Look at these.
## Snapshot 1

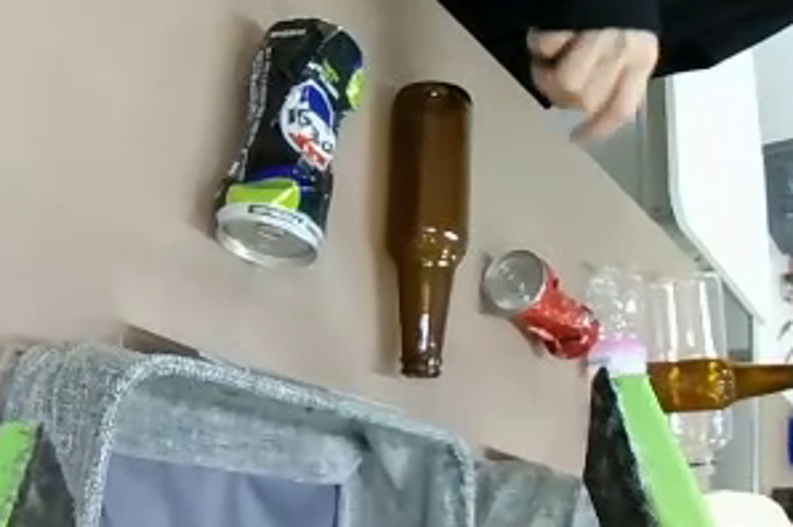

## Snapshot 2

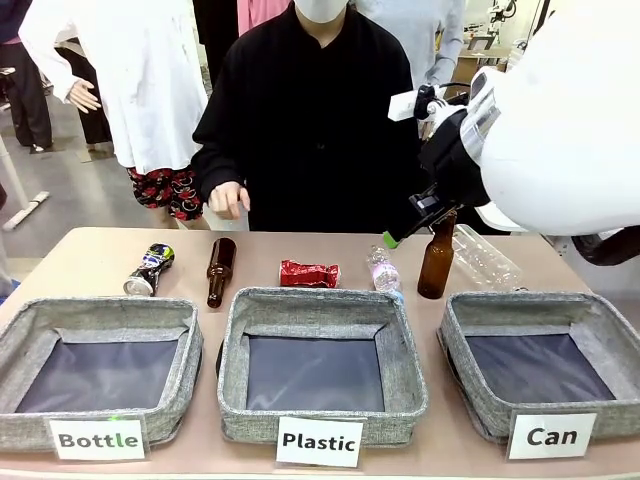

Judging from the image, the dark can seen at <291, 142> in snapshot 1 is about 13.7 cm long.
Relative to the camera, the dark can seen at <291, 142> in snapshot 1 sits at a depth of 49.6 cm.
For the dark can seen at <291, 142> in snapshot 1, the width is 4.8 cm.
